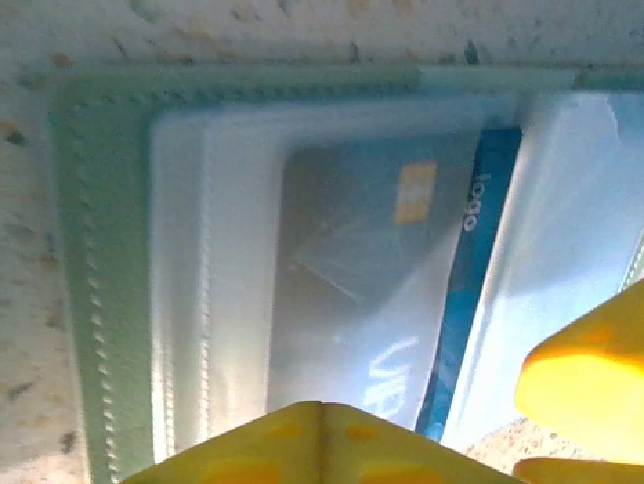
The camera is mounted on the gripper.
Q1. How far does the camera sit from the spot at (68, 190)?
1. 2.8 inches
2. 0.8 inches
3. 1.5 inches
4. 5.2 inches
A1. 1. 2.8 inches

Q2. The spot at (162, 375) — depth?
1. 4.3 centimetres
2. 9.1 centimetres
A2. 2. 9.1 centimetres

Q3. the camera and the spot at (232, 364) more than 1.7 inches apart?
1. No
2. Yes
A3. 2. Yes

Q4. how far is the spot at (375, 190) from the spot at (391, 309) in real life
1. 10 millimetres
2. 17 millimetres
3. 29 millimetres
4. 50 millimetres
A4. 3. 29 millimetres

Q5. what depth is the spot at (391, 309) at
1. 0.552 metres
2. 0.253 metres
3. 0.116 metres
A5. 3. 0.116 metres

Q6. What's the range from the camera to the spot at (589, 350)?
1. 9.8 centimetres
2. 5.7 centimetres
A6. 1. 9.8 centimetres

